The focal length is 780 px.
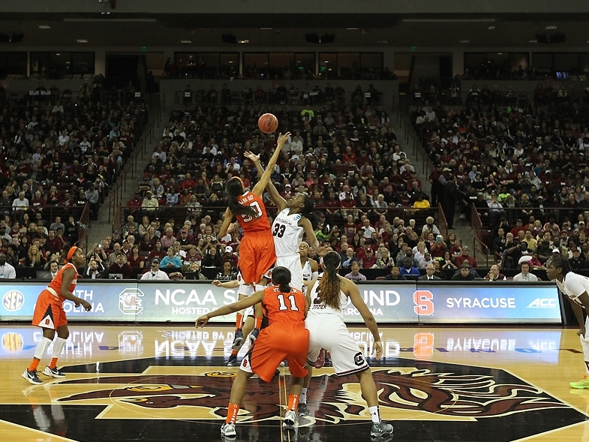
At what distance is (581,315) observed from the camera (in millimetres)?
9793

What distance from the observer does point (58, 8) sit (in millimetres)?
29322

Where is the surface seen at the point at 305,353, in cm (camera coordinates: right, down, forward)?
(10, 123, 729)

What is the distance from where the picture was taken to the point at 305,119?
2902 centimetres

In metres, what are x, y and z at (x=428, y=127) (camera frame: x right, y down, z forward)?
(5.00, -3.47, 29.18)

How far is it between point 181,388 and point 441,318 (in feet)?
28.9

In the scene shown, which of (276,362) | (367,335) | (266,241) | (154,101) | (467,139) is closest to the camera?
(276,362)

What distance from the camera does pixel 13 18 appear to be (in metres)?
30.0

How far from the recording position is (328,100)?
31556mm

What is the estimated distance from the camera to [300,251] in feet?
33.7

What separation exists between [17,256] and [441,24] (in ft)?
64.4

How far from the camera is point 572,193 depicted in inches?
907

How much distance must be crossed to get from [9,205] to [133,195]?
4.27m

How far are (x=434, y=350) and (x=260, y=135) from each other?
51.9 feet

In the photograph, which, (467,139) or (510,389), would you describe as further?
(467,139)

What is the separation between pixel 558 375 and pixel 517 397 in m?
1.93

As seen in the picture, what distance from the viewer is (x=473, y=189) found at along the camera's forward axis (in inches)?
963

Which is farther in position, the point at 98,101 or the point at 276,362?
the point at 98,101

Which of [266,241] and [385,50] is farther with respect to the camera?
[385,50]

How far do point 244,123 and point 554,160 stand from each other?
35.9 ft

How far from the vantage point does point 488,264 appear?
21280mm

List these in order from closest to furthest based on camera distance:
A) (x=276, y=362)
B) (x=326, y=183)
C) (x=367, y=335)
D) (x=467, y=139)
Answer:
(x=276, y=362)
(x=367, y=335)
(x=326, y=183)
(x=467, y=139)

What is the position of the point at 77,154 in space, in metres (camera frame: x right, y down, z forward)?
(-7.37, -2.24, 26.28)
